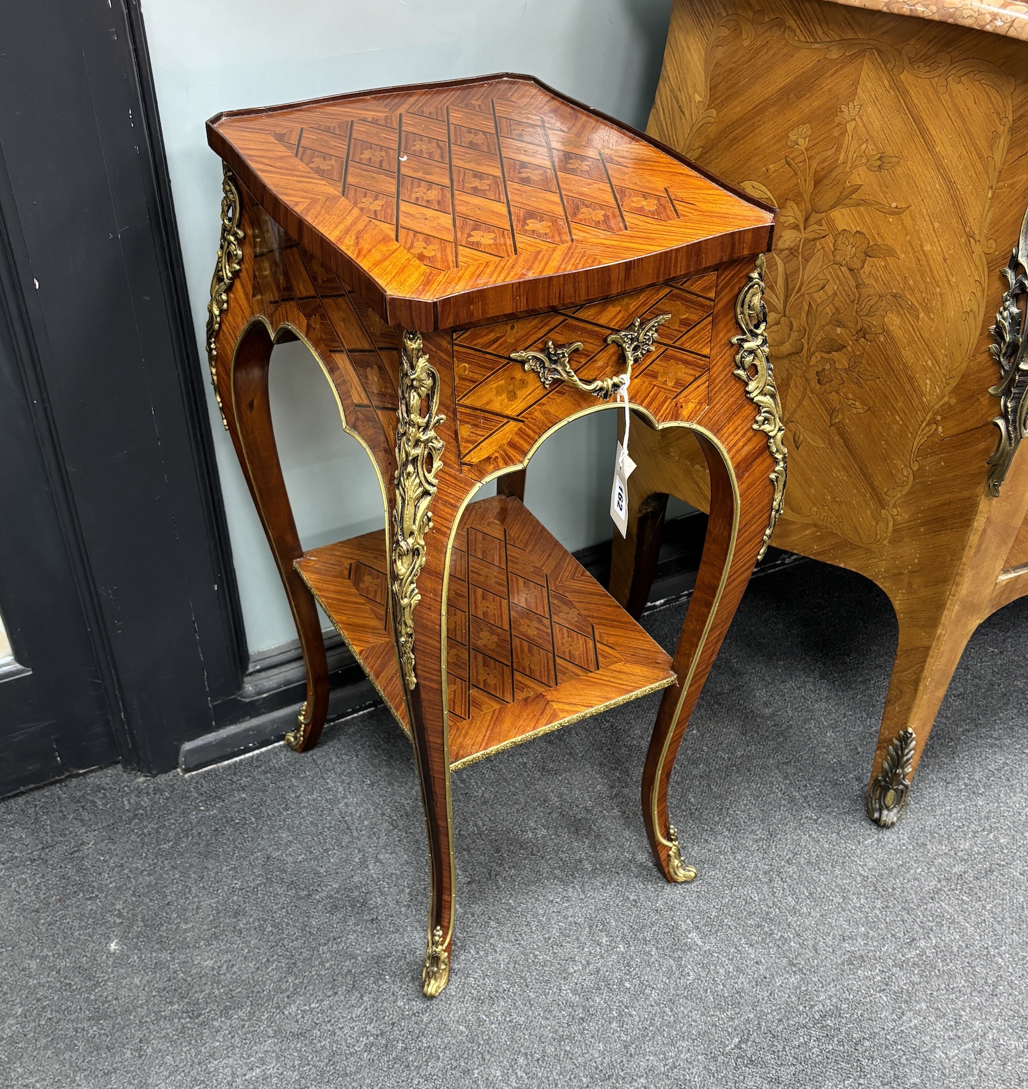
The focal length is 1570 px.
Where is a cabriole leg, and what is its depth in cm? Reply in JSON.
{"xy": [424, 626], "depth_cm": 132.4}
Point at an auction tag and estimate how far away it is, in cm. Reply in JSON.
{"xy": [621, 490], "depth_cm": 138.1}
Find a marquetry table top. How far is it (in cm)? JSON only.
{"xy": [481, 197], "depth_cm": 131.6}
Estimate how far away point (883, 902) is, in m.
1.71
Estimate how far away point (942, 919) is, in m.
1.69
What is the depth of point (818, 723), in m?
1.94
